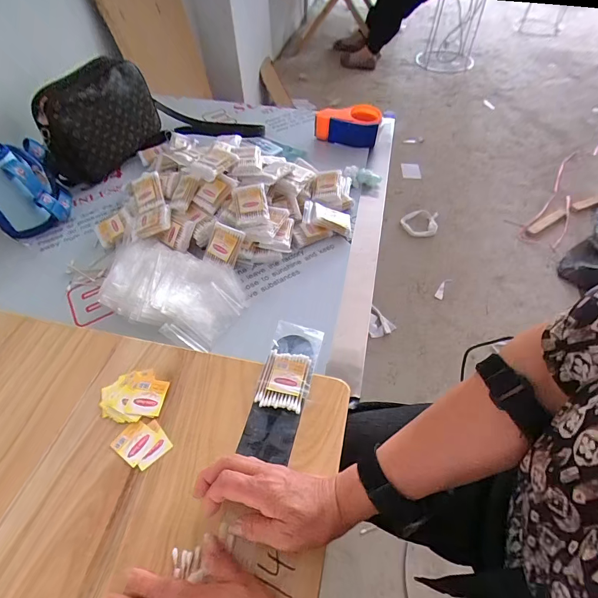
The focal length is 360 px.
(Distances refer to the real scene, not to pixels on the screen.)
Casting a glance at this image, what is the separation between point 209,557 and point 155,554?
2.37 inches

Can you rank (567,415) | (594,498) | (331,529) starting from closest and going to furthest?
(594,498), (567,415), (331,529)

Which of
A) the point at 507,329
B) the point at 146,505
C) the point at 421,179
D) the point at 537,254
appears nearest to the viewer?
the point at 146,505

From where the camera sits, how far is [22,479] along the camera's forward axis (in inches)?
15.27

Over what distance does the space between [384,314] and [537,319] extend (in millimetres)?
487

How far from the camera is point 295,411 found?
1.405ft

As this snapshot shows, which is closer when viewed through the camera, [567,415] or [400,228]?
[567,415]

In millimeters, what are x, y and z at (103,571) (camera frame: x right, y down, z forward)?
(-181, 253, 334)

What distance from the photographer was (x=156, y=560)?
33.8 cm

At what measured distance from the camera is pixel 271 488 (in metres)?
0.32

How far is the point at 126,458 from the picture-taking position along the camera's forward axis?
0.40 m

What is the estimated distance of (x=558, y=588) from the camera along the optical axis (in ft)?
0.69

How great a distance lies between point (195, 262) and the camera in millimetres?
594

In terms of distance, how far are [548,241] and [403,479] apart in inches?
53.43

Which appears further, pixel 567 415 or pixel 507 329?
pixel 507 329

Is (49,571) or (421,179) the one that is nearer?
(49,571)

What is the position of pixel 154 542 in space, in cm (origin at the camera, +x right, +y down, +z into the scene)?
(-14.0, 23.6, 34.8)

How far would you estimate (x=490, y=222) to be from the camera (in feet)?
4.50

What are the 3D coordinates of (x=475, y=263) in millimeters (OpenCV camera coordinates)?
(622, -123, 1265)

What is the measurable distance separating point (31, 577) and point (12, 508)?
0.07 m

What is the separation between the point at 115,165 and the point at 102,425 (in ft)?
2.00

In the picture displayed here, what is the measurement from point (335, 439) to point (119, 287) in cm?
40.1

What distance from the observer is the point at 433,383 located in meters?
1.02
